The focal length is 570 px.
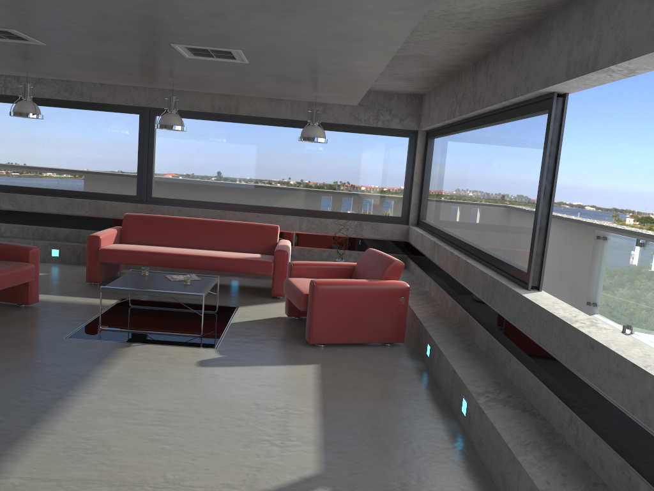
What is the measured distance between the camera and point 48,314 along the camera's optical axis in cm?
598

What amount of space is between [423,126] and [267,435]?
5907mm

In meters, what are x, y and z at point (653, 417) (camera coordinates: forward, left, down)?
(2.55, -1.47, 0.78)

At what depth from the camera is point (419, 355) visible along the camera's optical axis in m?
5.63

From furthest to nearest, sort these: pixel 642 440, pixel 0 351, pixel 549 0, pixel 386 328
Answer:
pixel 386 328, pixel 0 351, pixel 549 0, pixel 642 440

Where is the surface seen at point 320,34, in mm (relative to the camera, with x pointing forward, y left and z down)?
(3752, 44, -1398)

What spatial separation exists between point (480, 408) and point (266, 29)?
2.88m

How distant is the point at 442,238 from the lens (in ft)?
23.8

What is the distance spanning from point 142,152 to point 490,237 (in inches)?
225

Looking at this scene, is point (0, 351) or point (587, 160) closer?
point (0, 351)

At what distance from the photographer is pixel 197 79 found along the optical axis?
6.47 meters

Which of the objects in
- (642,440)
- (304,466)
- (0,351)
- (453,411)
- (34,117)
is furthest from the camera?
(34,117)

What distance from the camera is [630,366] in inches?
109

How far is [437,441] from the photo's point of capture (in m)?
3.84

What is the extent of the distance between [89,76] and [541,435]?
253 inches

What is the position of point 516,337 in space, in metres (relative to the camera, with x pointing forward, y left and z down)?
(4.23, -1.41, 0.68)

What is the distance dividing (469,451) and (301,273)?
3.17 metres

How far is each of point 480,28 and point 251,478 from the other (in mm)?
3774

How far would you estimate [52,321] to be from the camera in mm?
5756

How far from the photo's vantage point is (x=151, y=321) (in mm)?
6047

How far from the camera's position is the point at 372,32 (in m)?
3.60

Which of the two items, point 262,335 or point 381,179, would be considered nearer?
point 262,335

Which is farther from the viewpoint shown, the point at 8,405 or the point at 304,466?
the point at 8,405
